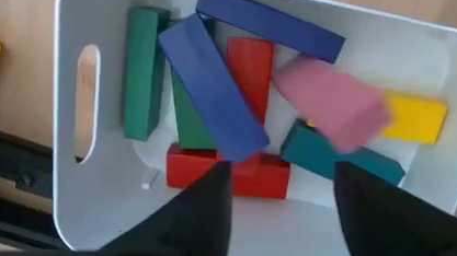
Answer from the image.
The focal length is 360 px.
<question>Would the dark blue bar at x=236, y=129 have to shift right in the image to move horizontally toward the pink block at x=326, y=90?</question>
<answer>Yes</answer>
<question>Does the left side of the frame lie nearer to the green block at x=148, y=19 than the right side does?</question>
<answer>Yes</answer>
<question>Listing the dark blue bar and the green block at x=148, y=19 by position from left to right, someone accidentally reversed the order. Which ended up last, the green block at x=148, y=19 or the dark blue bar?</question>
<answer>The green block</answer>
